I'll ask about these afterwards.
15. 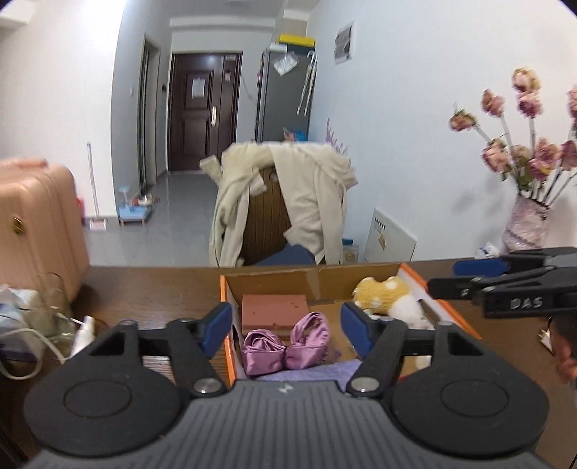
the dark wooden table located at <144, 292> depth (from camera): 0.435 m
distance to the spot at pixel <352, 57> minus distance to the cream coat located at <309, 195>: 0.592 m
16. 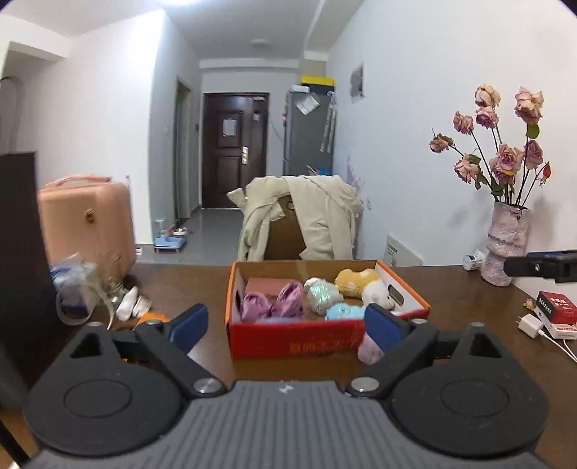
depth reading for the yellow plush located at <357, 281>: 0.547 m
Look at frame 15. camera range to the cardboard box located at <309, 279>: 0.437 m
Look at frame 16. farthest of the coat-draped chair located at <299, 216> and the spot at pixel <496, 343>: The coat-draped chair located at <299, 216>
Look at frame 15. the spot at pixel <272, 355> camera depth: 0.303 m
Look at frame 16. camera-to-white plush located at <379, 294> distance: 0.499 m
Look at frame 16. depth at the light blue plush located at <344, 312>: 0.446 m
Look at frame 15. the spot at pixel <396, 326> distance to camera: 0.094 m
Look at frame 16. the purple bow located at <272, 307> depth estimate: 0.450 m
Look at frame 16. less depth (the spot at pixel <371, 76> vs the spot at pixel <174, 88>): The spot at pixel <371, 76>
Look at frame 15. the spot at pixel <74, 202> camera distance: 0.352 m
